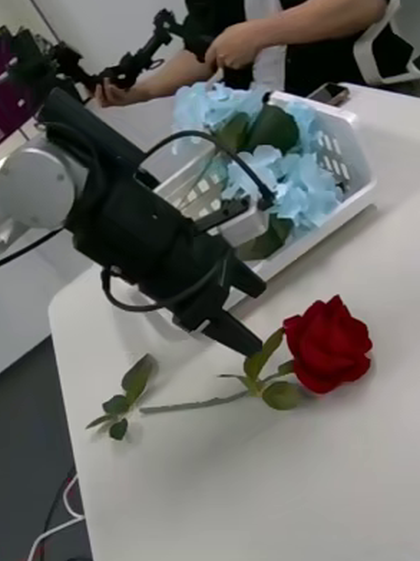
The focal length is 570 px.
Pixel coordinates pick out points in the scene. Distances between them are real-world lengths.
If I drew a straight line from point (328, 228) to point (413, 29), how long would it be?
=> 2371 mm
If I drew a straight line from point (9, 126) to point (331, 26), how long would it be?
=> 1295 mm
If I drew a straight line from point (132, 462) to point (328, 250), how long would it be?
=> 374 mm
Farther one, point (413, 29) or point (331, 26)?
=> point (413, 29)
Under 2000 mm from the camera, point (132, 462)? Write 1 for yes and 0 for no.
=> 1
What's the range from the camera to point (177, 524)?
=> 551 mm
